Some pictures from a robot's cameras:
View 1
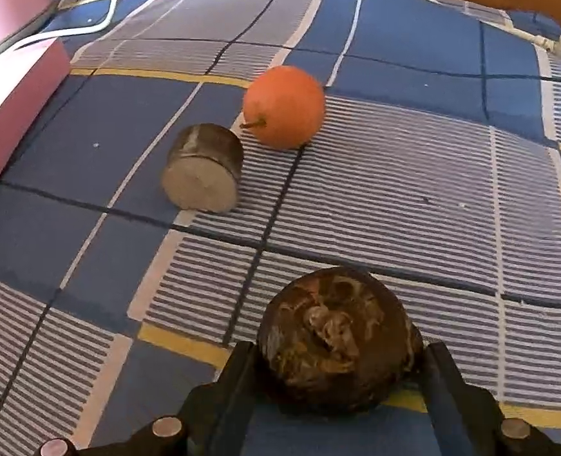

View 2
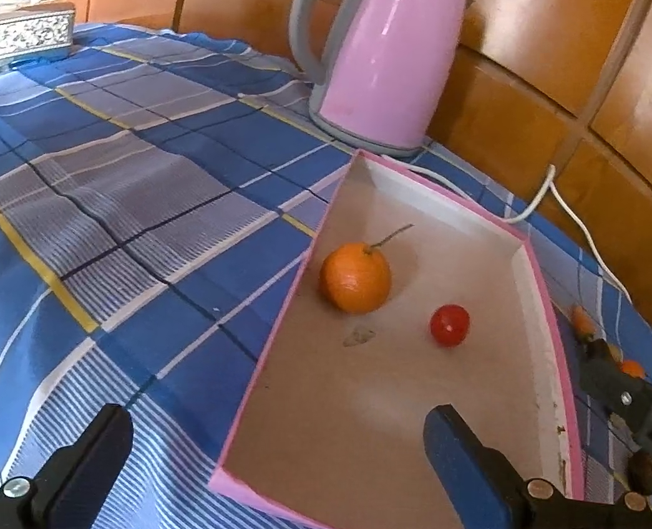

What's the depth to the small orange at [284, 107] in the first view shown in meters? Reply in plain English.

From the lens, the small orange at [284, 107] in the first view shown is about 0.162 metres away.

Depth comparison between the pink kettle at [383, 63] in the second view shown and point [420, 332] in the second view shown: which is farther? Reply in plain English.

Checking the pink kettle at [383, 63] in the second view shown against point [420, 332] in the second view shown, the farther from the camera turns out to be the pink kettle at [383, 63] in the second view shown.

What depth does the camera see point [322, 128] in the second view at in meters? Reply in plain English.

The camera is separated from point [322, 128] in the second view by 0.408 metres.

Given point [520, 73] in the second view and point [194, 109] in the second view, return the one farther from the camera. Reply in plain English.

Of the two, point [520, 73] in the second view and point [194, 109] in the second view, the farther is point [520, 73] in the second view.

